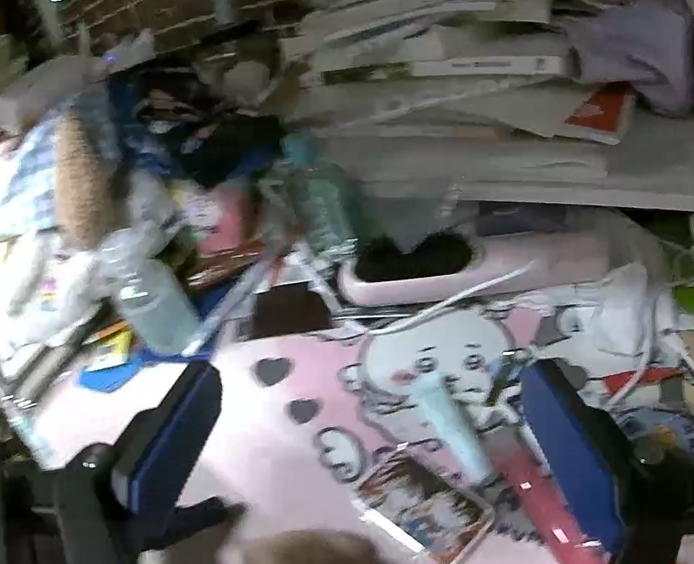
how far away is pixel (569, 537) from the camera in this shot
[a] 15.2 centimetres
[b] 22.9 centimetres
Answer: a
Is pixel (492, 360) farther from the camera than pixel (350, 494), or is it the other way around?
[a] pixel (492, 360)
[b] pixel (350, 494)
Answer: a
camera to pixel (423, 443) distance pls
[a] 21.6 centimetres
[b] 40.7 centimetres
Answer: a
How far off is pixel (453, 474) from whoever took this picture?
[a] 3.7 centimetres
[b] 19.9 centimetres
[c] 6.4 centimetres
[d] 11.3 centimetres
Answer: b
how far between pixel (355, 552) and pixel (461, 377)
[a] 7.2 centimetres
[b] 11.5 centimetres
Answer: b
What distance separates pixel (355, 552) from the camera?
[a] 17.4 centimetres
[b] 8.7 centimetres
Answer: a
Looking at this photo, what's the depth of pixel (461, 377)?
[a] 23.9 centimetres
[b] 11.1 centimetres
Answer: a
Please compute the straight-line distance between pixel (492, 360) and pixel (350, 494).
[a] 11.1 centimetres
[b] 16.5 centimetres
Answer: a
